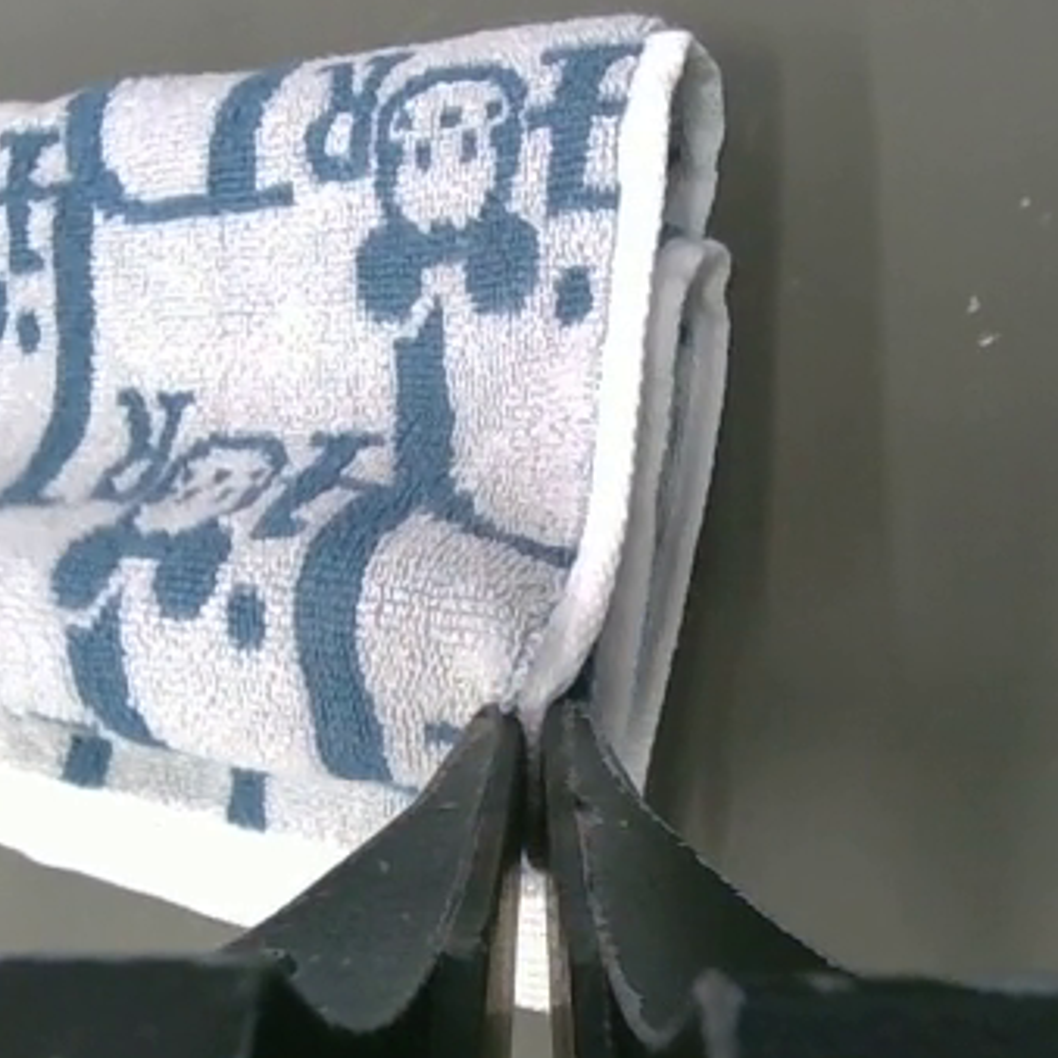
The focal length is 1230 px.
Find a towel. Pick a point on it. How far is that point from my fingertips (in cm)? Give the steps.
Where the fingertips would meet: pixel (534, 732), depth ≈ 14.9 cm
Towel: pixel (88, 475), depth ≈ 20.2 cm
Forward = object depth - fingertip depth = 20.2 - 14.9 = 5.3 cm
Right of the fingertips ≈ -7.5 cm
Down from the fingertips ≈ -3.5 cm
Total distance = √(forward² + right² + down²) = √(5.3² + (-7.5)² + (-3.5)²) = 9.8 cm
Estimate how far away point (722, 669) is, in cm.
18.2
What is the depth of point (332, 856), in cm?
19.6
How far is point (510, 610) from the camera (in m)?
0.151
